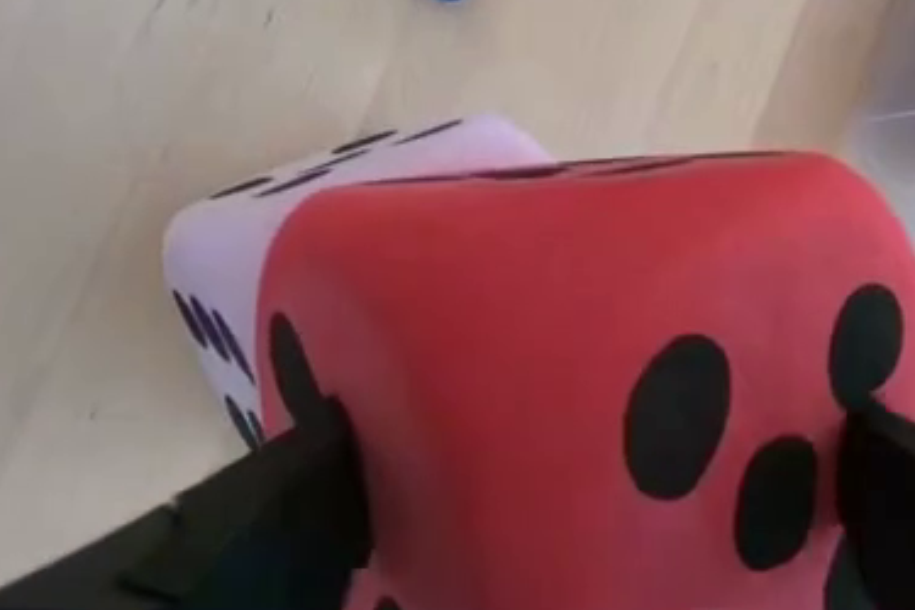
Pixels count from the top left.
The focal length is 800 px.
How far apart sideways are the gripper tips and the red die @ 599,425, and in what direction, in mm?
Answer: Left: 4 millimeters.
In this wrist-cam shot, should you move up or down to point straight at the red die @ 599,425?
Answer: Up.
